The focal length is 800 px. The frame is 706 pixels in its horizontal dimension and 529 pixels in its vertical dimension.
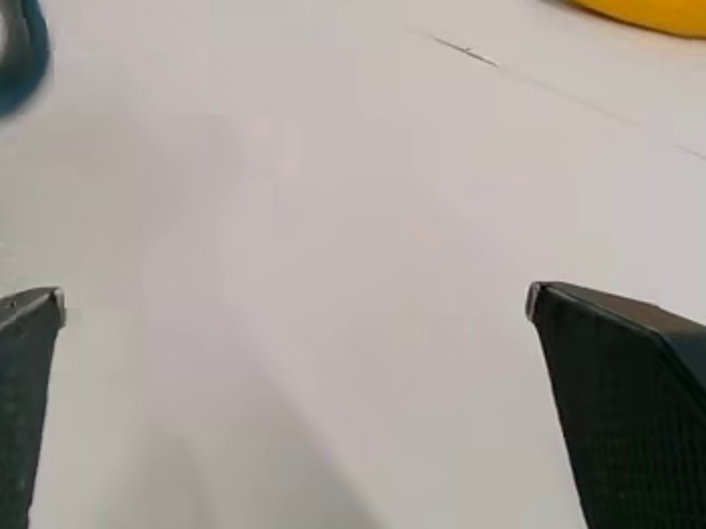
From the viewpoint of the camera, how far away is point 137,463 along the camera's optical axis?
0.132m

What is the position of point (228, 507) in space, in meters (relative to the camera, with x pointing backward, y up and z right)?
(-0.131, -0.041, -0.021)

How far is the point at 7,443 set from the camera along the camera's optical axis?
7.6 cm

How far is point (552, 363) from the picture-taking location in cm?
10.1

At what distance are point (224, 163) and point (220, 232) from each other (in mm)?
28

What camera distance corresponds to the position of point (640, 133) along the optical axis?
0.932ft

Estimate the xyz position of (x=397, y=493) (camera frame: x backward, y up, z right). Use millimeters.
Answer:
(-141, -41, 8)

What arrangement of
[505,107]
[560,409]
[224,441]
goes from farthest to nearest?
1. [505,107]
2. [224,441]
3. [560,409]

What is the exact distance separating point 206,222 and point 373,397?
0.197ft

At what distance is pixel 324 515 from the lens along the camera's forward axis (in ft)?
0.441

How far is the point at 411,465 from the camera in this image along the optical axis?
0.480 ft

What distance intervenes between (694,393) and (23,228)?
0.140 m

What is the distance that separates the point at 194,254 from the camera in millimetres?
175

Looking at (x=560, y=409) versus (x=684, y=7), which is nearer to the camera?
(x=560, y=409)

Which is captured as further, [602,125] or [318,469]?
[602,125]

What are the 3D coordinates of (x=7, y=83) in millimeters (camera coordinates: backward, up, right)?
(-150, 36, -68)

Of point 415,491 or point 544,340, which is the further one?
point 415,491

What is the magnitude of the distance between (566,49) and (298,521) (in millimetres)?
255

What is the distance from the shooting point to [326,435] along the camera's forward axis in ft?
0.483

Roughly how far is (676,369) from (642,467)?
0.012 m

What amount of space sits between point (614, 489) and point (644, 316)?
18 mm

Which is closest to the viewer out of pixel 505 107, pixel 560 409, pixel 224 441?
pixel 560 409

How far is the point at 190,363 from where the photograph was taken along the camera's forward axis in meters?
0.151
